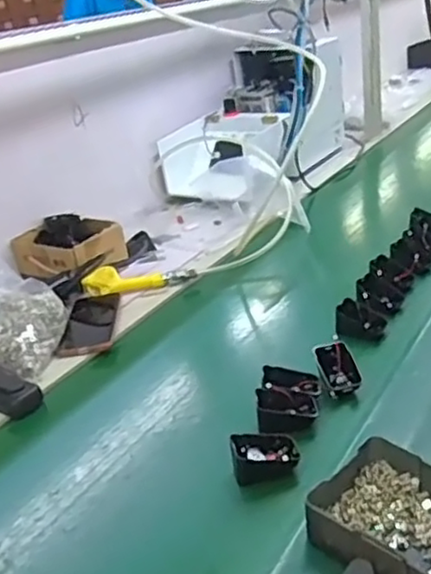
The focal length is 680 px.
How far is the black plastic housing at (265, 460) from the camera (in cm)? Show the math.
Endpoints: (231, 459), (299, 459)
Actual size ≈ 6.9 cm
Apparent size = 299 - 231 = 68 px
Distance from the camera = focal length * actual size / apparent size = 680 * 6.9 / 68 = 69.0 cm
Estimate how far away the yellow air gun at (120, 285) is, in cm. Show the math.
Endpoints: (81, 283), (198, 274)
Actual size ≈ 19.2 cm
Apparent size = sqrt((198 - 81)^2 + (283 - 274)^2) = 117 px
Distance from the camera = focal length * actual size / apparent size = 680 * 19.2 / 117 = 111.6 cm
